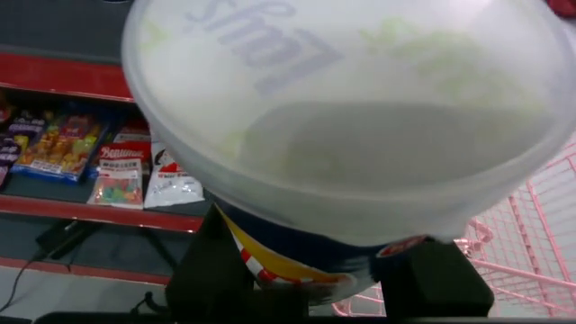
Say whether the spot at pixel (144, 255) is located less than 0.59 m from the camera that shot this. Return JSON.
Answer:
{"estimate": false}
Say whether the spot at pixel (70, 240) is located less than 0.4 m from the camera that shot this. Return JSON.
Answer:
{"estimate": false}
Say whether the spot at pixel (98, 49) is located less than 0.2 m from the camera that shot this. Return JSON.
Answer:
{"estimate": false}
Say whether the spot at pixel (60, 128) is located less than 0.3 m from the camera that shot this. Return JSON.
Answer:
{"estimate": false}
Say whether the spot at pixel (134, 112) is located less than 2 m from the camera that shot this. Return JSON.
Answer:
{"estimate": true}
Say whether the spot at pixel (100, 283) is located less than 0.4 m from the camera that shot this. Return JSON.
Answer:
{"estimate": false}
